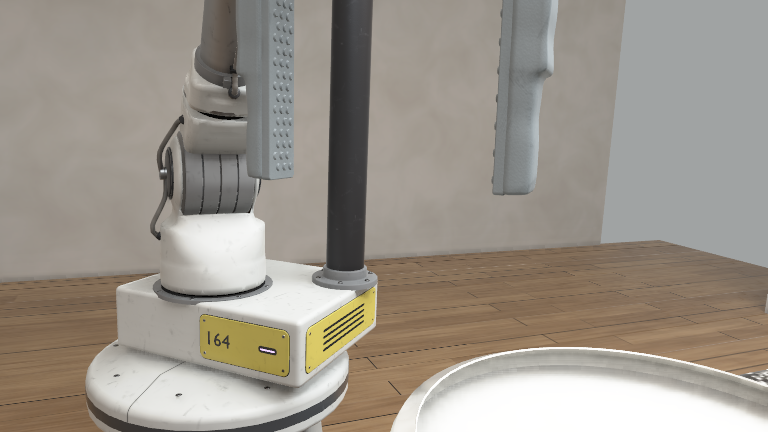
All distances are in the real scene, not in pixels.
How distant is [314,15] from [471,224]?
206.9 cm

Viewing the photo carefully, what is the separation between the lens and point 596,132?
17.065ft

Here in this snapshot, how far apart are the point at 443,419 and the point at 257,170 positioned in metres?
0.199

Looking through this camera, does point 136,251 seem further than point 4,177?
Yes

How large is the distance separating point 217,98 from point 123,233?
357.6 centimetres

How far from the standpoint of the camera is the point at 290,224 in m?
4.265

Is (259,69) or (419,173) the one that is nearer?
(259,69)

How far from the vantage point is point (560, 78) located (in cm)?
495.4

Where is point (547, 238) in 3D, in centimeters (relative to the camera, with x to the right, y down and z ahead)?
(145.9, 20.1, 519.5)

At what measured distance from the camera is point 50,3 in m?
3.466

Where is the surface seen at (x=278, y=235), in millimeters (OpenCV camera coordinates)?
(-769, 142, 4245)

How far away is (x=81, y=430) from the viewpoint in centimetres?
201.5

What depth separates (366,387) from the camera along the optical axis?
2.416m

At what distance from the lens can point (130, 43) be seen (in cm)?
366.4

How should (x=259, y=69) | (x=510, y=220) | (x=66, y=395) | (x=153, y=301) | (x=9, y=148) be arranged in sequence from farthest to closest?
(x=510, y=220)
(x=9, y=148)
(x=66, y=395)
(x=153, y=301)
(x=259, y=69)

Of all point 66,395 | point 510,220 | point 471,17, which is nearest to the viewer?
point 66,395

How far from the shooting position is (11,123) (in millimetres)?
3495

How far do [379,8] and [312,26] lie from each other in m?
0.529

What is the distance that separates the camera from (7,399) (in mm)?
2204

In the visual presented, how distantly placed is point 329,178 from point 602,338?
8.875ft

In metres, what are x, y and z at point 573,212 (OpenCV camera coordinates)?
(1.711, -0.032, 5.258)

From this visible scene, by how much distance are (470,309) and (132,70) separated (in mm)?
2587

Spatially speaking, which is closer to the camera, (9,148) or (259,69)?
(259,69)
